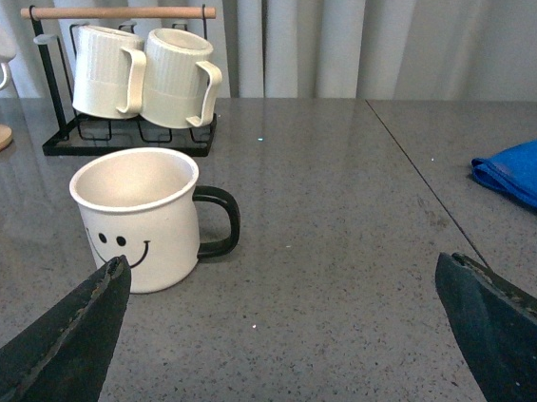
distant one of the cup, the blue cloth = blue cloth
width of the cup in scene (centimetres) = 10
